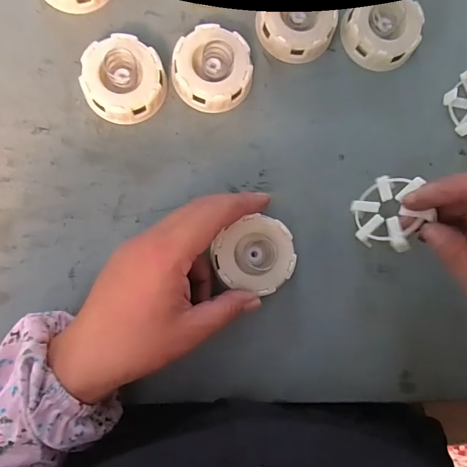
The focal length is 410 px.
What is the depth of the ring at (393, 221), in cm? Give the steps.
Endpoints: (350, 210), (436, 211)
Real size ≈ 6.4 cm
Apparent size = √((436 − 350)² + (211 − 210)²) = 86 px
Depth = focal length × real size ÷ apparent size = 410 × 6.4 ÷ 86 = 30.5 cm
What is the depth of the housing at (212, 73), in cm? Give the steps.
Endpoints: (212, 23), (212, 113)
Real size ≈ 7.0 cm
Apparent size = 113 − 23 = 90 px
Depth = focal length × real size ÷ apparent size = 410 × 7.0 ÷ 90 = 31.9 cm
